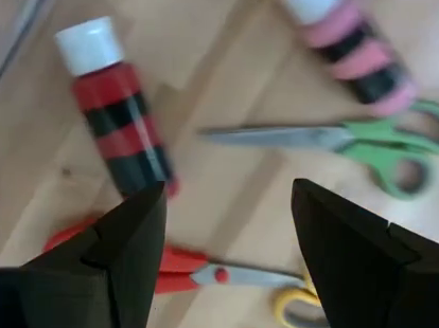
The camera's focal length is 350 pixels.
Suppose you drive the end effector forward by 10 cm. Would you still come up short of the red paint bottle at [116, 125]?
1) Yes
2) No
2
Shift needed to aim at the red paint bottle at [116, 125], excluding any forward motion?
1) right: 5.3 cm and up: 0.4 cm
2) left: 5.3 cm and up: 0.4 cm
2
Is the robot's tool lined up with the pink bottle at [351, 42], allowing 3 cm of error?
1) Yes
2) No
2
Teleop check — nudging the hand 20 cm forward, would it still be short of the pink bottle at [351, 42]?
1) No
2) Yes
1
